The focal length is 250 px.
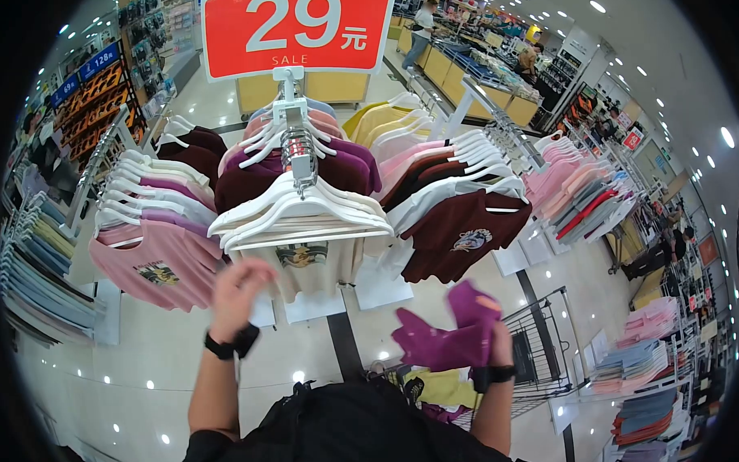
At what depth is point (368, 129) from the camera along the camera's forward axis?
106.8 cm

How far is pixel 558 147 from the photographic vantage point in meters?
1.296

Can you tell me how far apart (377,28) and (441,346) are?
1.968 feet

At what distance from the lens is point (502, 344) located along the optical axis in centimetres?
41.4

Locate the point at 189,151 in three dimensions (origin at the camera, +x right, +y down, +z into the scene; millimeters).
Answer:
(-651, -293, 695)

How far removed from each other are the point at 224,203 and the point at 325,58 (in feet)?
1.419

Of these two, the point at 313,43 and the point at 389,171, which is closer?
the point at 313,43

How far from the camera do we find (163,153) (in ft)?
2.181

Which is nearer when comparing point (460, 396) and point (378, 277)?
point (460, 396)

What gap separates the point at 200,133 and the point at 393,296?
141.4cm

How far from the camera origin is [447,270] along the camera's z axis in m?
1.046

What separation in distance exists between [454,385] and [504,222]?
713 mm

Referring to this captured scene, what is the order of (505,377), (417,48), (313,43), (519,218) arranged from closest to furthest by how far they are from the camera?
(313,43) → (505,377) → (519,218) → (417,48)

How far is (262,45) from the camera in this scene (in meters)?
0.260

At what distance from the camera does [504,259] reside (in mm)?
1982

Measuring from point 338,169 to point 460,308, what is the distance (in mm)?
424

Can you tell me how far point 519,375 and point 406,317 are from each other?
0.797 meters

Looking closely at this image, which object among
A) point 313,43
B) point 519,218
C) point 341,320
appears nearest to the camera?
point 313,43

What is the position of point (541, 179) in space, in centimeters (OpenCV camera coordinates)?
(121.4, -38.0, 143.2)

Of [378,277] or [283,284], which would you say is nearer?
[283,284]

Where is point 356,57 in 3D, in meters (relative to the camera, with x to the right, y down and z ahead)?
(-0.022, -0.260, 0.307)

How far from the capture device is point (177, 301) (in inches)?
29.86

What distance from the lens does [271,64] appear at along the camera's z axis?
29.1cm
